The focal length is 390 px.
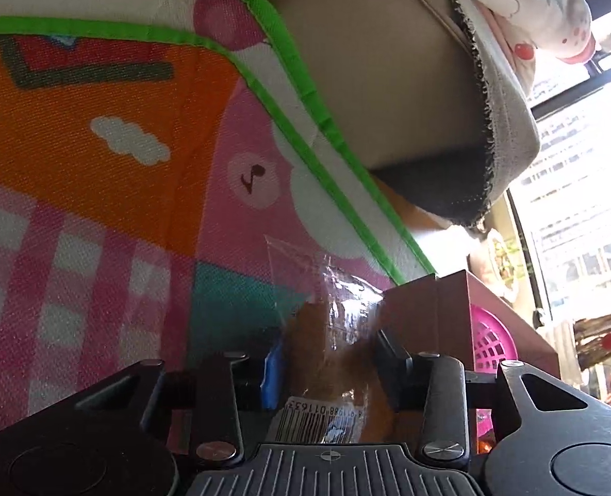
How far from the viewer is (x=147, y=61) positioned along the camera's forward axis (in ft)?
0.541

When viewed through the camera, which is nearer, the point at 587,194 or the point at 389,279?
the point at 389,279

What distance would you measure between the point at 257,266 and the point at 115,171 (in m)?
0.077

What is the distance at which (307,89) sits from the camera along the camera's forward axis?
0.752ft

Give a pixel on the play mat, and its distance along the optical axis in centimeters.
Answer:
(70, 215), 12.4 centimeters

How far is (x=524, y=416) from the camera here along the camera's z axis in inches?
2.50

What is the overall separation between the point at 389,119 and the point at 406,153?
0.040m

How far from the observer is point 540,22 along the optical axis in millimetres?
243

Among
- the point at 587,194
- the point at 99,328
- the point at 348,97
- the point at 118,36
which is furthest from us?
the point at 587,194

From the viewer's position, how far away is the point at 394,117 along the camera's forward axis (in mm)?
248

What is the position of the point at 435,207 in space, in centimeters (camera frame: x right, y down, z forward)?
(10.5, -3.3, 30.1)

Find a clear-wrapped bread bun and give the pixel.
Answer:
(328, 359)

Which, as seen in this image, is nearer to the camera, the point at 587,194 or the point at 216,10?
the point at 216,10

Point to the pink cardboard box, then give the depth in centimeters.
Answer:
(426,313), 17.9 centimeters

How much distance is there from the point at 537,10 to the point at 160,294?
0.342 m

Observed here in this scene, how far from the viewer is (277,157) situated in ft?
0.694

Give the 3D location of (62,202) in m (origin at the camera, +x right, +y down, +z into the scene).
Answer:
(-0.091, -0.017, 0.122)

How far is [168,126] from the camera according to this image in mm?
167

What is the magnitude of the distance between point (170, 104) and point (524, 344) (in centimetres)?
28.6

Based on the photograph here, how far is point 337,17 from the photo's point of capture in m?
0.190
